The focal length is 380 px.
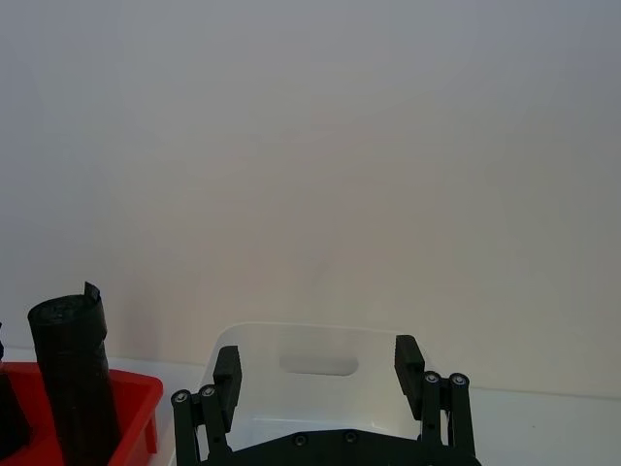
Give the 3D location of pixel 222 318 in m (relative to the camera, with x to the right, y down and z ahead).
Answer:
(-0.100, 0.099, 0.445)

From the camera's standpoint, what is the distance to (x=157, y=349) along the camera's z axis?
0.468 meters

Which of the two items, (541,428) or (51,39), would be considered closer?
(51,39)

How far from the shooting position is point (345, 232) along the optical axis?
1.298ft

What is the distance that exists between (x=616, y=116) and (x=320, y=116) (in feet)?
0.867

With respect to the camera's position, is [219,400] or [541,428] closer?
[219,400]

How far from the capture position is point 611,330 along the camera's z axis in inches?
17.07

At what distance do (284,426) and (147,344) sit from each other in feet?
0.643

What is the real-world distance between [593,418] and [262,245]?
0.440 m

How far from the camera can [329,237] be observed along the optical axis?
1.308 ft

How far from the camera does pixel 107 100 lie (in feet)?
1.152

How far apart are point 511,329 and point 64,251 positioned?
20.10 inches

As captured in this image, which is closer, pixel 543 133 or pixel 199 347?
pixel 543 133

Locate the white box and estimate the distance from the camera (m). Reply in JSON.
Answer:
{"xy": [320, 333], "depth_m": 0.374}

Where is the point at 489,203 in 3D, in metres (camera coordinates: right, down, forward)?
(0.180, -0.030, 0.377)

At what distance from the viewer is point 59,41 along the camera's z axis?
333 millimetres

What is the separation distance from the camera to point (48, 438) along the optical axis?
0.360m

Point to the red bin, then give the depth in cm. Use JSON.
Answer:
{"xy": [137, 398], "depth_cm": 35.0}

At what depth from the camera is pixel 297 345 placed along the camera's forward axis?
1.242 feet
